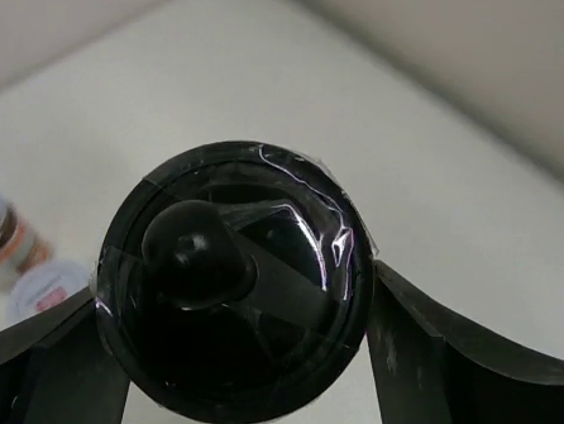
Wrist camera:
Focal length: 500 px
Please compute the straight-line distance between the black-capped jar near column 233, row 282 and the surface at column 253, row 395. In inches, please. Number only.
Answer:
1.0
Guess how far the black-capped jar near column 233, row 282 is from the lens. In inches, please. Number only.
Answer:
3.9
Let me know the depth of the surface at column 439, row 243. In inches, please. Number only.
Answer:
18.3
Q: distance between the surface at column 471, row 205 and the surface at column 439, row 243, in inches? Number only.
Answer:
2.2
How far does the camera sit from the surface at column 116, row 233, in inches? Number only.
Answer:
4.4
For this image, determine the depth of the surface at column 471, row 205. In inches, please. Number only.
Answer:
19.1
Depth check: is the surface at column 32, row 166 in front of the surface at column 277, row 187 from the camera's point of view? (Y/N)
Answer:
N
